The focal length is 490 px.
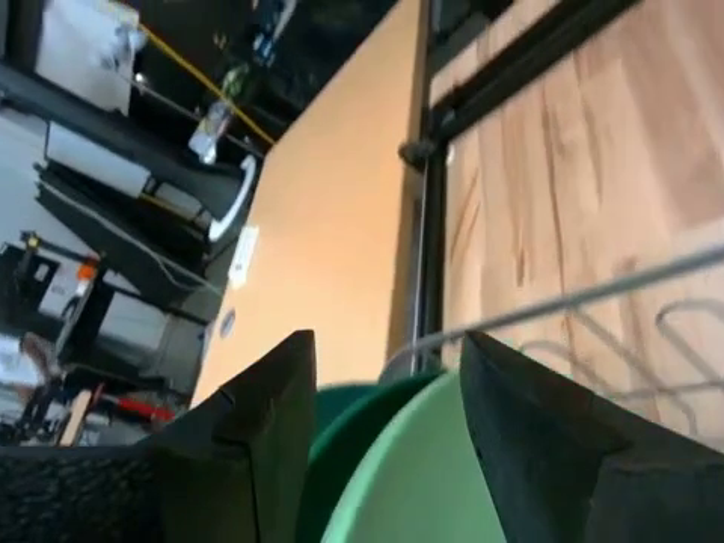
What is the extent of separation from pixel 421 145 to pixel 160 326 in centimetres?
339.1

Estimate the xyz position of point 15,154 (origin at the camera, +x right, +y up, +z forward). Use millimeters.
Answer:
(-2668, 901, 3588)

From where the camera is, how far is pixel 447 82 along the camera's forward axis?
745 mm

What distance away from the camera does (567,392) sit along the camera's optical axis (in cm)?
7.6

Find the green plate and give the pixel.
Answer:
[340,430]

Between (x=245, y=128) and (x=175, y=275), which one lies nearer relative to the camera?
(x=245, y=128)

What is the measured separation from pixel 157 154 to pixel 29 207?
238.9 centimetres

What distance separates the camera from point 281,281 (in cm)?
100.4

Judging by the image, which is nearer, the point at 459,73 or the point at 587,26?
the point at 587,26

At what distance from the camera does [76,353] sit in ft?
9.332

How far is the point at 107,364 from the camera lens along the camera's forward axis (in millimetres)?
2992

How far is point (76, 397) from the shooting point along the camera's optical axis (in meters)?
2.860

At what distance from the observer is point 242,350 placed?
1.017 m

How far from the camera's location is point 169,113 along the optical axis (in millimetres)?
3615

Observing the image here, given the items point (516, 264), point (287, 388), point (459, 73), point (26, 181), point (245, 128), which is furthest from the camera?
point (26, 181)

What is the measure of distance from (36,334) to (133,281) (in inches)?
39.16

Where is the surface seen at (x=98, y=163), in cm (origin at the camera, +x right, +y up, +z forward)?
(-208.7, 85.4, 374.0)

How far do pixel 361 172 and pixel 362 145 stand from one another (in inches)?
3.01
